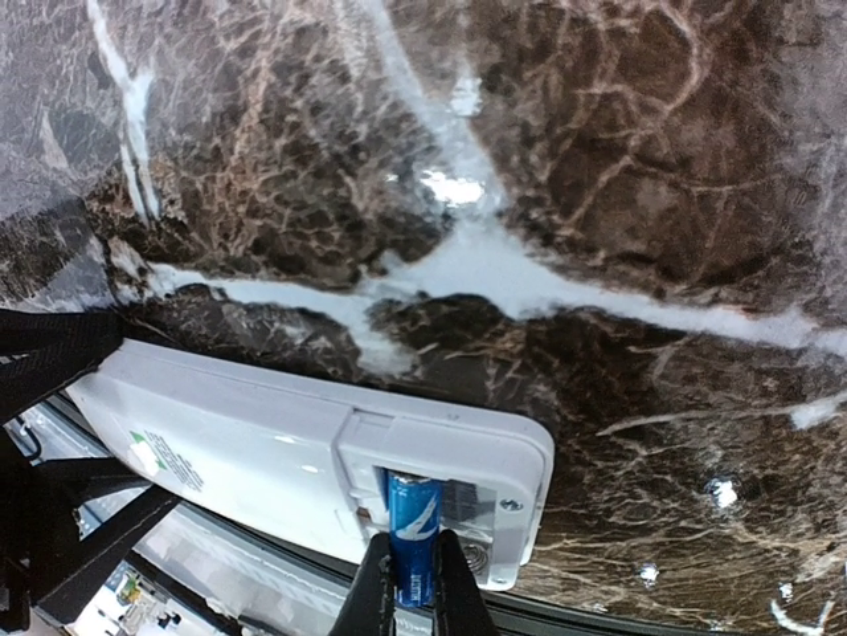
Q1. Tell me how the hand must move, in its own frame, to be at the blue battery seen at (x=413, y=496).
A1. right by 0.0cm; up by 2.6cm; back by 0.7cm

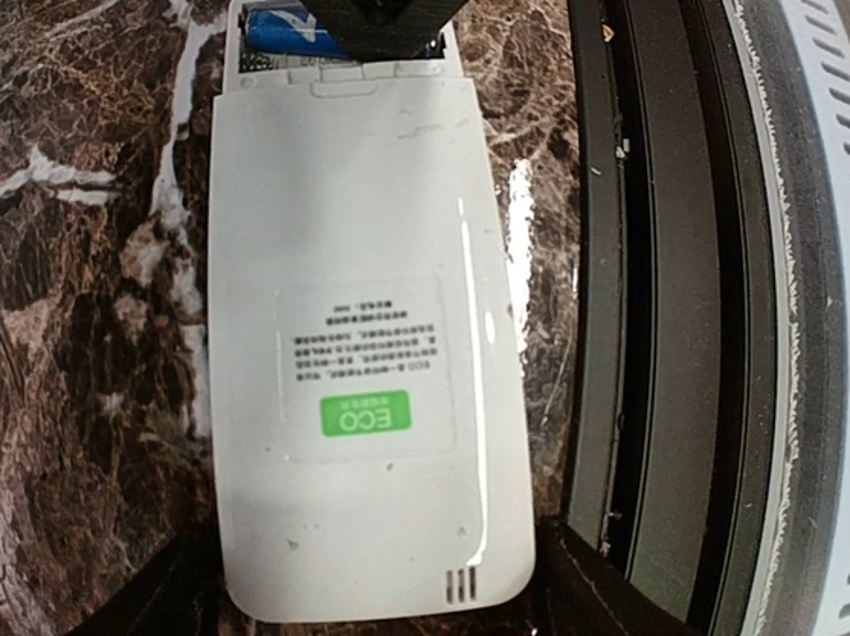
Q2. Tell me how the hand must move, in its own frame, to be at the blue battery.
A2. left by 2.2cm; up by 9.3cm; forward by 5.7cm

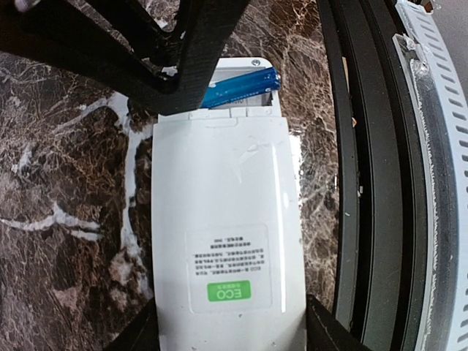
Q3. Tell me how the hand must move, in its own frame, to be at the blue battery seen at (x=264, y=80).
A3. right by 1.2cm; up by 8.3cm; forward by 4.3cm

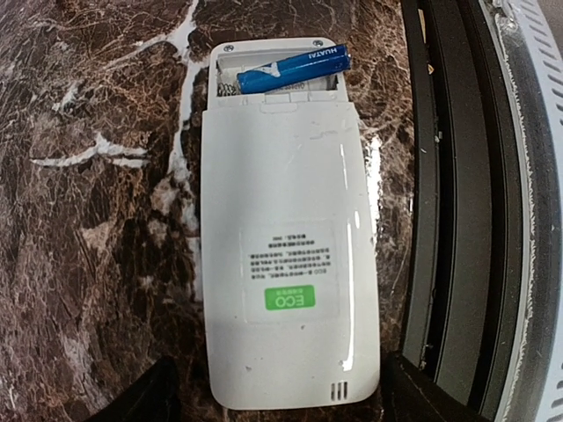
Q4. Tell me how the hand must move, in its own frame, to be at the blue battery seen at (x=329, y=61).
A4. right by 1.8cm; up by 9.7cm; forward by 5.2cm

